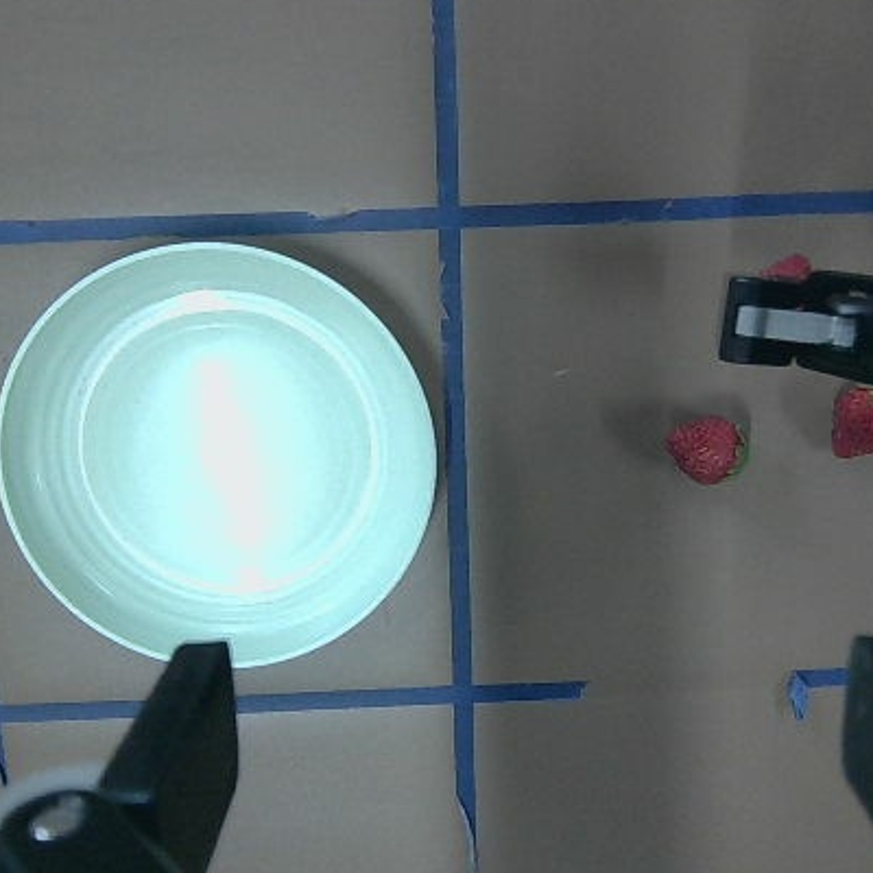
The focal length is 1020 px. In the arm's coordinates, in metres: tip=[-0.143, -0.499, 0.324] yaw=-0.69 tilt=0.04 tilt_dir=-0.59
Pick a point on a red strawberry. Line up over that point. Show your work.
Red strawberry: pixel (706, 448)
Where the gripper would land: (475, 362)
Gap right in the picture ≈ 0.101 m
Gap up in the picture ≈ -0.038 m
Picture right, in the arm's axes = (cos(yaw), sin(yaw)) = (cos(-0.69), sin(-0.69)) = (0.771, -0.637)
Picture up, in the arm's axes = (-sin(yaw), cos(yaw)) = (0.637, 0.771)
Move = gap right × picture right + gap up × picture up = 0.101 × (0.771, -0.637) + (-0.038) × (0.637, 0.771) = (0.054, -0.094) m
Target = tip + move = (-0.143, -0.499) + (0.054, -0.094) = (-0.089, -0.593) m
Length of the move = √(0.054² + (-0.094)²) = 0.108 m
Lined up to begin with (within 0.02 m)? 0.108 ≥ 0.02, so no
